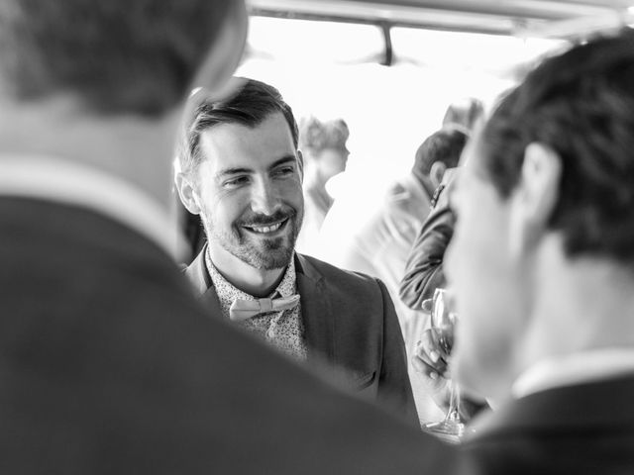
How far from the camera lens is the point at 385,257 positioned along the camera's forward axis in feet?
12.1

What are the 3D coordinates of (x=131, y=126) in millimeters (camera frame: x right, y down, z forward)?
(-97, -58, 497)

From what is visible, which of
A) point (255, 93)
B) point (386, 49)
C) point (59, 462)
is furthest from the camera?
point (386, 49)

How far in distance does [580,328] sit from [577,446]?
94 mm

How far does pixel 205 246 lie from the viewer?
1968 millimetres

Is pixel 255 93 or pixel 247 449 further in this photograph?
pixel 255 93

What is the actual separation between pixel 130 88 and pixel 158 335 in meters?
0.14

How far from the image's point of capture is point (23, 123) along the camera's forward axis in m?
0.48

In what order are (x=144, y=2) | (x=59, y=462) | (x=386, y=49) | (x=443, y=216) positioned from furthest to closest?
(x=386, y=49), (x=443, y=216), (x=144, y=2), (x=59, y=462)

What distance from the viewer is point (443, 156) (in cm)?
339

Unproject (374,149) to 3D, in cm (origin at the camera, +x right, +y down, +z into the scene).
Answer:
(45, -68, 736)

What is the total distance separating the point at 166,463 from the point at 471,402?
66.4 inches

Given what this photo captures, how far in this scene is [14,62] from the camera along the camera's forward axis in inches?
19.4

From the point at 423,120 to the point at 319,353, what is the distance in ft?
19.5

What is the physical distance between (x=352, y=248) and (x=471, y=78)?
450 centimetres

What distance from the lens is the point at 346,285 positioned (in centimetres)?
204

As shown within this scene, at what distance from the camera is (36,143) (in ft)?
1.54

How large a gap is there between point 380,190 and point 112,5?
132 inches

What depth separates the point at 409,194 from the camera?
11.9 feet

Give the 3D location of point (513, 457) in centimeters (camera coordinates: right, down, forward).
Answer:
(15, 16, 71)

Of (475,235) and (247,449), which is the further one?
(475,235)

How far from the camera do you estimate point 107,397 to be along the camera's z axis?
42cm

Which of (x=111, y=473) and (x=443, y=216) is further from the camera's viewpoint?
(x=443, y=216)
